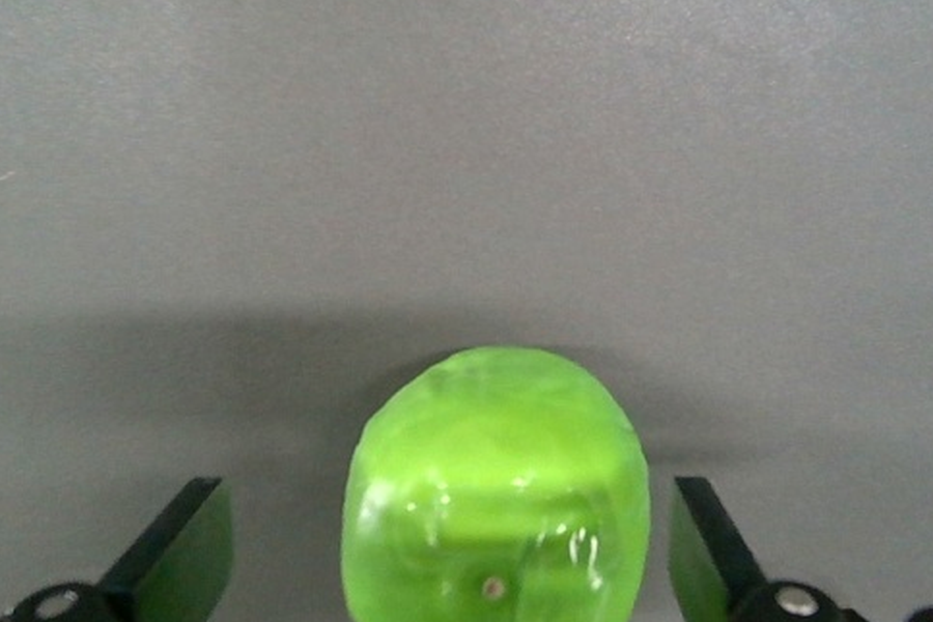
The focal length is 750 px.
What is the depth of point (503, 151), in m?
0.210
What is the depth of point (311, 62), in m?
0.209
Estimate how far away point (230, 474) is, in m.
0.220
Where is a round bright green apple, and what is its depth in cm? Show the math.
Pixel: (499, 518)
Endpoints: (344, 524), (648, 524)
Span in the image = 648 - 344 = 304 px
Actual span ≈ 6.5 cm
Depth = focal length * actual span / span in the image = 750 * 6.5 / 304 = 16.0 cm
